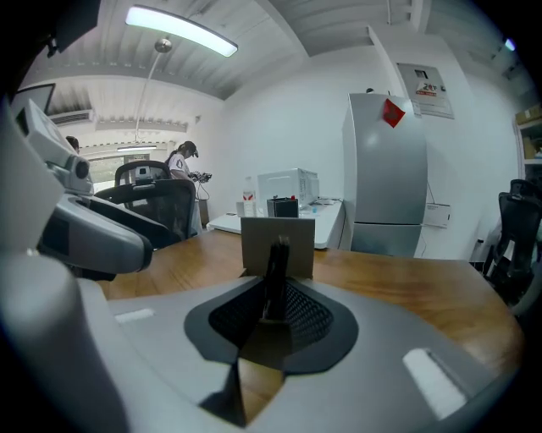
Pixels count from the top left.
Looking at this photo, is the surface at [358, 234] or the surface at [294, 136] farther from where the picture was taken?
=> surface at [294, 136]
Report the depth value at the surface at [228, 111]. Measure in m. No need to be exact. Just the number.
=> 1.9
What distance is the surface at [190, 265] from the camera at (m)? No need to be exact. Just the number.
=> 0.3
